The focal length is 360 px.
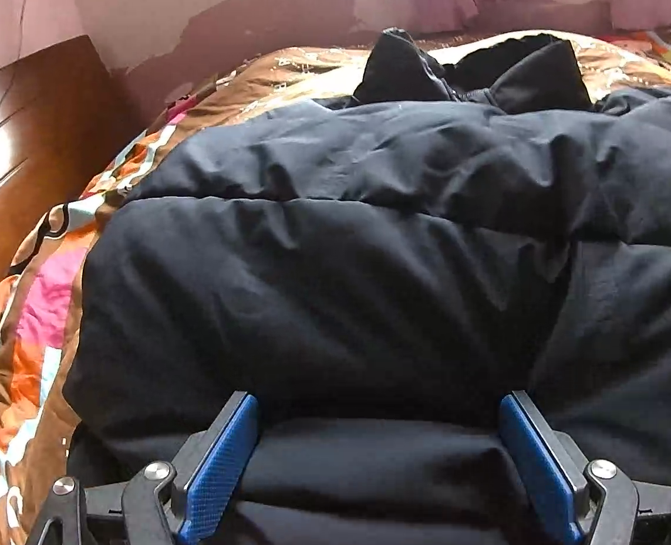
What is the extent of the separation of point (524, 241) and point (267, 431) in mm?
110

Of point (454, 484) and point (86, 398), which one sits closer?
point (454, 484)

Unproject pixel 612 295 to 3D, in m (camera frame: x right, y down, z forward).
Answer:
(0.088, 0.006, 0.091)

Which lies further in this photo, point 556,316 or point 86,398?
point 86,398

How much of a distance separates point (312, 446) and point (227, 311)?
54mm

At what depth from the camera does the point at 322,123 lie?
0.173m

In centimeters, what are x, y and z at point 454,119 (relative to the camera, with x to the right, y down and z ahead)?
(4.9, -6.7, 14.1)

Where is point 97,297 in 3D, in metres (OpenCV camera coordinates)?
(-0.107, 0.009, 0.137)

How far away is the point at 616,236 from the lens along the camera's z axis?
99 mm

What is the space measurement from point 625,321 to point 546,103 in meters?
0.259

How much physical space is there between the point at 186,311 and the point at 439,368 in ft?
0.304

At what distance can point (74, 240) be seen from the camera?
1.447 feet

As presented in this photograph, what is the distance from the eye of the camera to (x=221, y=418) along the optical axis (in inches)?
3.69

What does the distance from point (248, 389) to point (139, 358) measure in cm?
4.8

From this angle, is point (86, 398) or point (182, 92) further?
point (182, 92)

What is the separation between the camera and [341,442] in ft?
0.345

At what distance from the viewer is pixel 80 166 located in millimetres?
841

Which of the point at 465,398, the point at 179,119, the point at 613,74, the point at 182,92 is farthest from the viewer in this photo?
the point at 182,92

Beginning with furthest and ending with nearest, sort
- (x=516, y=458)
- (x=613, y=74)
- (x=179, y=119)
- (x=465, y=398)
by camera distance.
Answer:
(x=179, y=119), (x=613, y=74), (x=465, y=398), (x=516, y=458)

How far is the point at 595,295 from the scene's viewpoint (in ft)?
0.312

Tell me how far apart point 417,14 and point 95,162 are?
1.053 m

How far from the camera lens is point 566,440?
0.069 metres

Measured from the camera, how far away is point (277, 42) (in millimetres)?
1014
